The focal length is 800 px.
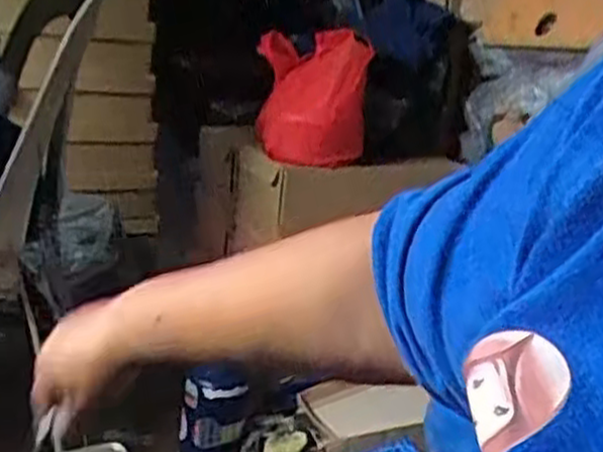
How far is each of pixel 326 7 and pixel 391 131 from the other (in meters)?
1.123

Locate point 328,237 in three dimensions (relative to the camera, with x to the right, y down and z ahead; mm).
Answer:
(15, 6, 439)

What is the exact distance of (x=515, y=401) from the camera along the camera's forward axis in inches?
8.13

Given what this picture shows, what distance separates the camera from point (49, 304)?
1.045m

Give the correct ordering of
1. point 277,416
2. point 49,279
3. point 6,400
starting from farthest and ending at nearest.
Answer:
point 6,400 → point 277,416 → point 49,279

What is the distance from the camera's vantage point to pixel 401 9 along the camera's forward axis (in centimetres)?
118.5

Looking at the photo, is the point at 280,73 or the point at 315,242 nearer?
the point at 315,242

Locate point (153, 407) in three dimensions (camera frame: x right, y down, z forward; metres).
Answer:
(-0.250, 0.305, 1.350)

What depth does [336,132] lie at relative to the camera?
1.094 meters

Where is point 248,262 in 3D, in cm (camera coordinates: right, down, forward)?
(-3.0, 2.1, 46.2)

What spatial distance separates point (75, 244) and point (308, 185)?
30.71 inches

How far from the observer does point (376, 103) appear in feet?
3.699

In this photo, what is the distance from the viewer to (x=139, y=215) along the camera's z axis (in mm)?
1952

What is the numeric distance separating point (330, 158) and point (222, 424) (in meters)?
0.389

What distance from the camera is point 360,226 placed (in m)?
0.437

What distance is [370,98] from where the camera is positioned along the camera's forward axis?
43.88 inches

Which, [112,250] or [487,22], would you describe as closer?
[487,22]

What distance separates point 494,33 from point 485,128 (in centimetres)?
24.7

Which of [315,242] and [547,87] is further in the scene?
[547,87]

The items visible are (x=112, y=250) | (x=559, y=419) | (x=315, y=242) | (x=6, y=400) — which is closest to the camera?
(x=559, y=419)

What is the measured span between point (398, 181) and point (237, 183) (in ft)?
0.820

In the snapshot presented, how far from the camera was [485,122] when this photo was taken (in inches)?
50.03

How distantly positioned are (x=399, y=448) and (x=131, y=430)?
60.4 centimetres
